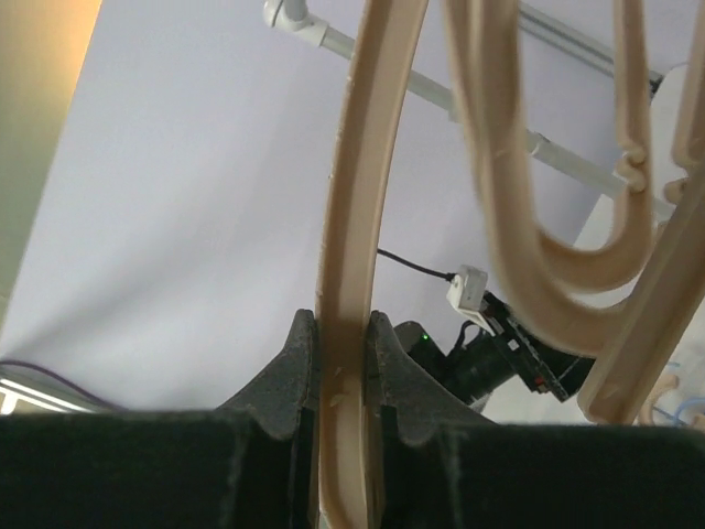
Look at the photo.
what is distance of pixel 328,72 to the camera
85.2cm
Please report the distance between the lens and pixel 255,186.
89.5cm
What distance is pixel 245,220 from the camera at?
90.8cm
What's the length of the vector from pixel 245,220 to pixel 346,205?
82.0cm
